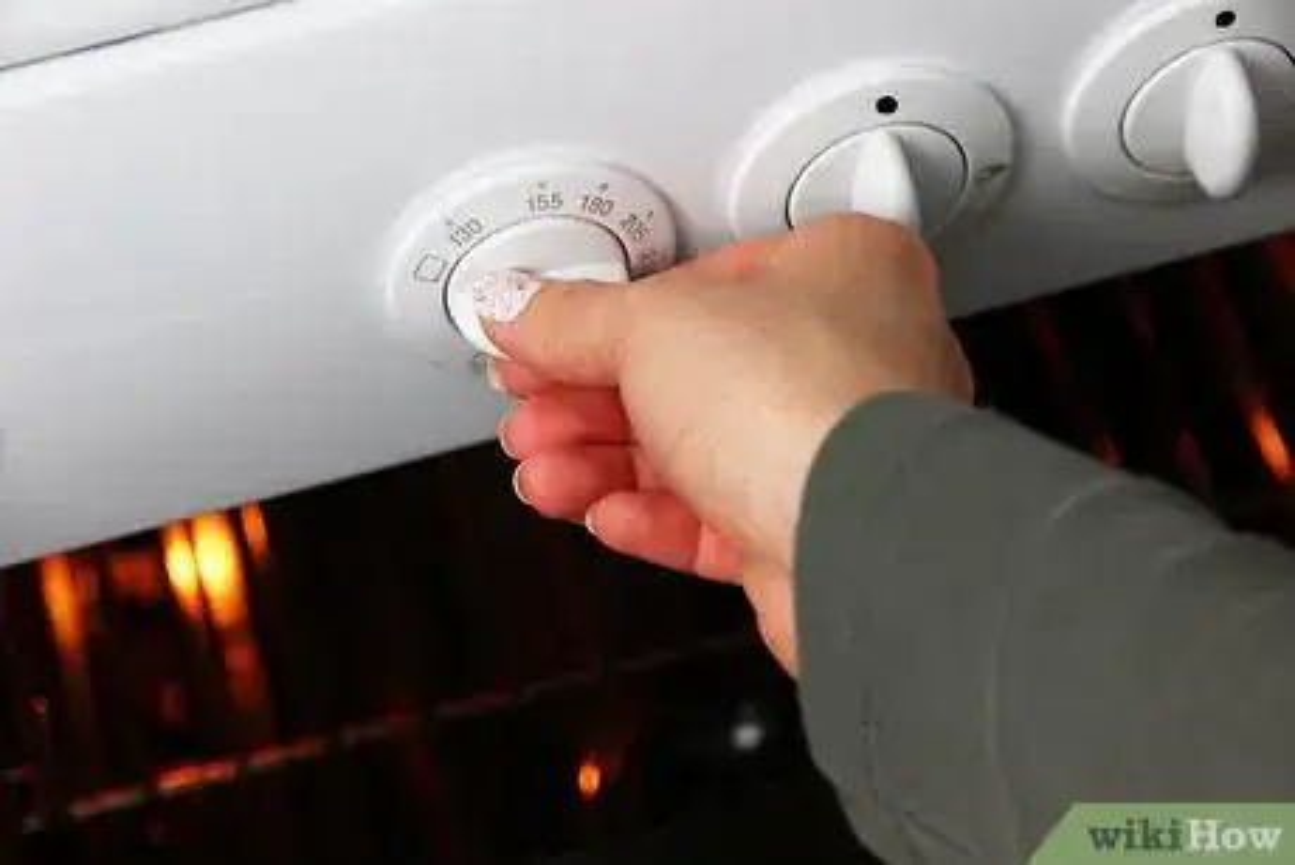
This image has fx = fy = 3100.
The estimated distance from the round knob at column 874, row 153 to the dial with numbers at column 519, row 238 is 9 cm.
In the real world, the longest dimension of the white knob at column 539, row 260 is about 4 cm.
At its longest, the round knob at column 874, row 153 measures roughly 7 cm.
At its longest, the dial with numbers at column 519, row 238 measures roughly 7 cm.
